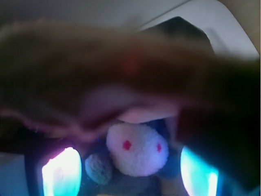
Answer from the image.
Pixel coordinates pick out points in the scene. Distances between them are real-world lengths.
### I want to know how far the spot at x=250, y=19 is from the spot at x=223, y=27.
Roughly 0.024 meters.

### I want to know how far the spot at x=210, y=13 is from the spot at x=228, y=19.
Roughly 0.018 meters.

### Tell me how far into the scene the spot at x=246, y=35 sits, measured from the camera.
Roughly 0.111 meters.

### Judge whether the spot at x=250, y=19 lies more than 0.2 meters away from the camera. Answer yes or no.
No.

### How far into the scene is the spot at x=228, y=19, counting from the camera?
Roughly 0.113 meters.

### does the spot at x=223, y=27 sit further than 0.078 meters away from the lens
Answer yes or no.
Yes.

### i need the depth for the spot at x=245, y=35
Roughly 0.111 meters.

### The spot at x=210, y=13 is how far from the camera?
Roughly 0.115 meters.

